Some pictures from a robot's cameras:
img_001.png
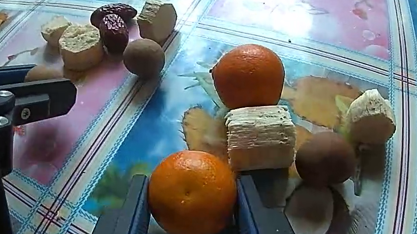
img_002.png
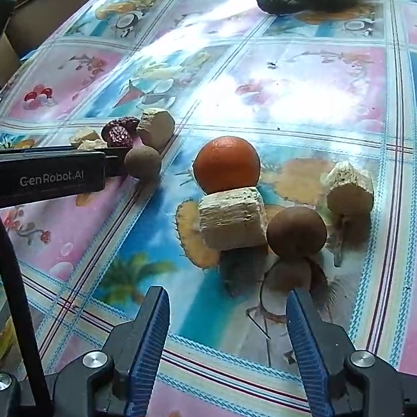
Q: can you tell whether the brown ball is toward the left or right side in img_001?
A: Left
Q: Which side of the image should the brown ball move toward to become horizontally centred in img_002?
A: Left
